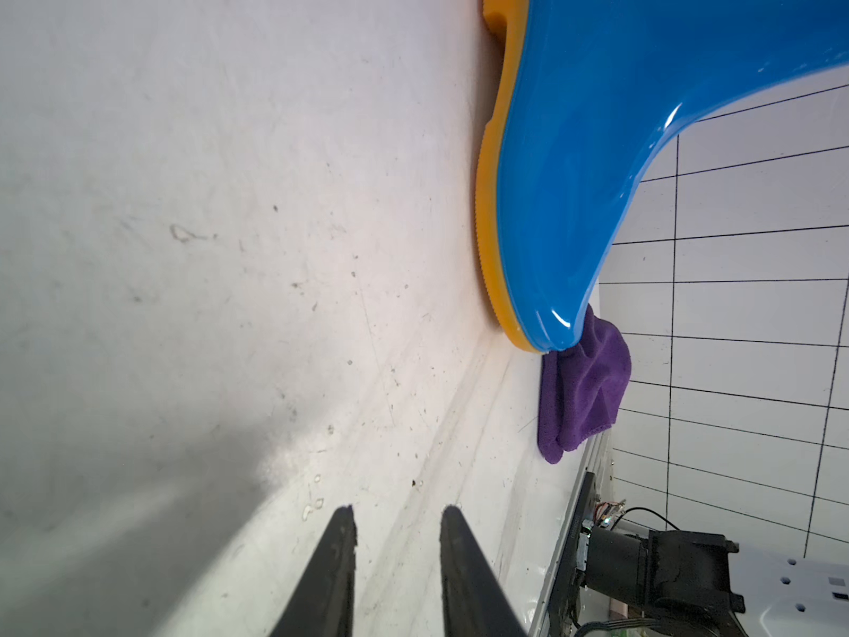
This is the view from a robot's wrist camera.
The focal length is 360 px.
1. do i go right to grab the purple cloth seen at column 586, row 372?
Yes.
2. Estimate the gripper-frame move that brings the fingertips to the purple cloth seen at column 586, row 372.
16.6 centimeters right, 8.2 centimeters down, 18.1 centimeters forward.
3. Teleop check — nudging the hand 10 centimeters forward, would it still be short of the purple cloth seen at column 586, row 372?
Yes.
